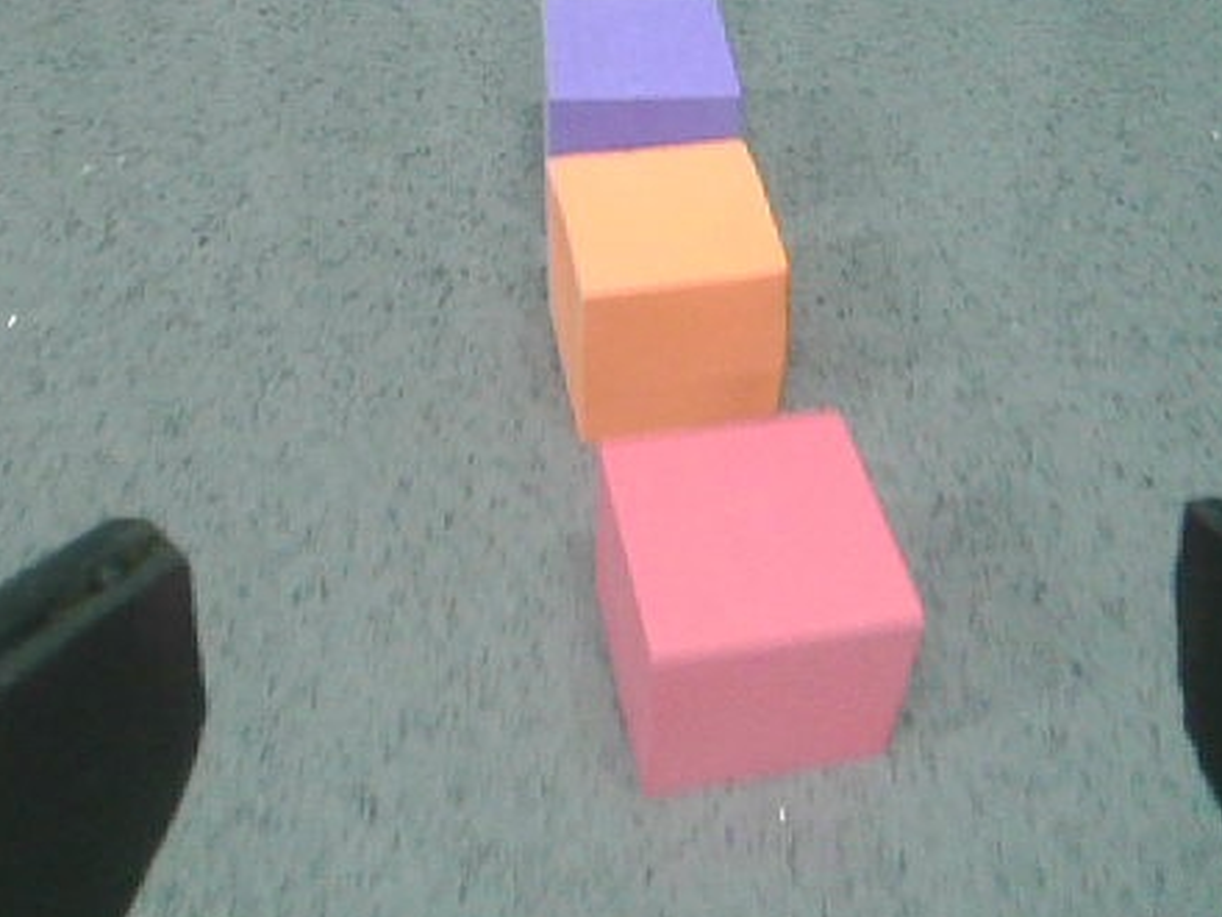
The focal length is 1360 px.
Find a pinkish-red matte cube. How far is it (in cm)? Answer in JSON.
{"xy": [756, 590], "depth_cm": 29.0}
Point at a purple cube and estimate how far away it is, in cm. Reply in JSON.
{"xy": [640, 68], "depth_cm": 43.1}
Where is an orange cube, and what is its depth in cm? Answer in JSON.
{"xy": [670, 270], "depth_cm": 36.0}
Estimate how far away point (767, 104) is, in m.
0.52
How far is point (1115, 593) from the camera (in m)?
0.37
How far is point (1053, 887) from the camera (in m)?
0.31
